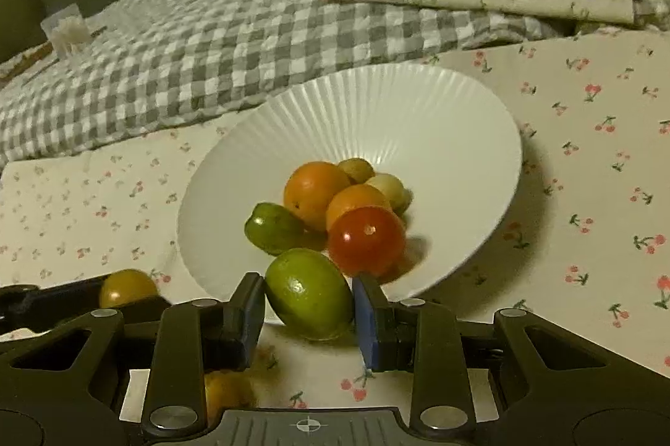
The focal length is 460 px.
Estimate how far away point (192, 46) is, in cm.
47.5
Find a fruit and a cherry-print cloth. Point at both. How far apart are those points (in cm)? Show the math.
Fruit: pixel (314, 183), depth ≈ 26.5 cm
Cherry-print cloth: pixel (650, 231), depth ≈ 19.2 cm
Gap in the image plane ≈ 17.7 cm
Depth gap = 26.5 - 19.2 = 7.3 cm
Total distance = √(gap in the image plane² + depth gap²) = √(17.7² + 7.3²) = 19.1 cm
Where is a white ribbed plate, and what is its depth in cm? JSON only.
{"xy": [427, 125], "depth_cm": 29.9}
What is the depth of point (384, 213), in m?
0.211
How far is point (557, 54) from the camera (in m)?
0.308
